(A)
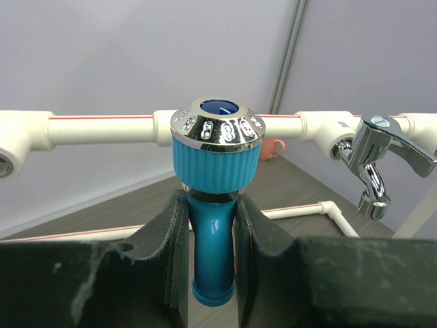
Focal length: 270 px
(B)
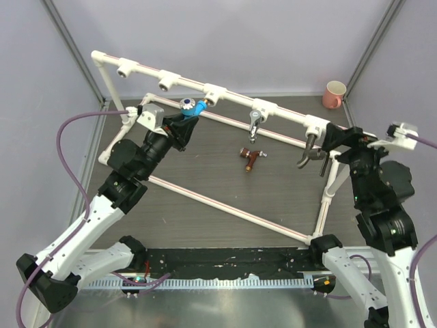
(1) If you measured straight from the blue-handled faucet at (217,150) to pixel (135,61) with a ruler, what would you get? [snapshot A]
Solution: 56 cm
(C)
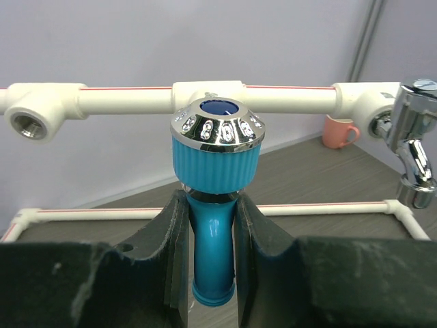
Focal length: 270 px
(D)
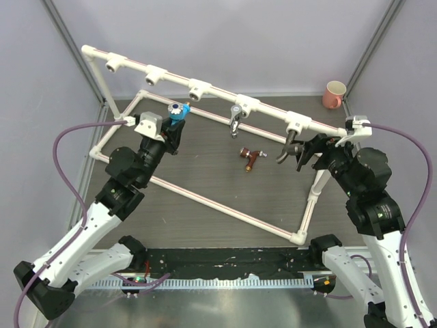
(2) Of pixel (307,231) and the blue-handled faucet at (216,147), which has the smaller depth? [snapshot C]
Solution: The blue-handled faucet at (216,147)
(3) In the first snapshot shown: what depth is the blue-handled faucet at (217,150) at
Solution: 10 cm
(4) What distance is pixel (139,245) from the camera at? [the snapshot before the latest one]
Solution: 8 cm
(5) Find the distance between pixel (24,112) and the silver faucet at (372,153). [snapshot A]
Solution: 30 cm
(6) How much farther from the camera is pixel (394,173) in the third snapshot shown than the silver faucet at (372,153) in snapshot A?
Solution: 53 cm
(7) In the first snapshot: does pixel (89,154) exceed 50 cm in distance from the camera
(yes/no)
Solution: Yes
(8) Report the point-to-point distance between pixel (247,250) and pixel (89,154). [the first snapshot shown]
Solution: 63 cm
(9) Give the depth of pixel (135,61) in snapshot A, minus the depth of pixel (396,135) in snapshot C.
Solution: 38 cm
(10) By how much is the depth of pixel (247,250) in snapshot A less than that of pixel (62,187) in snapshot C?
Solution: 56 cm
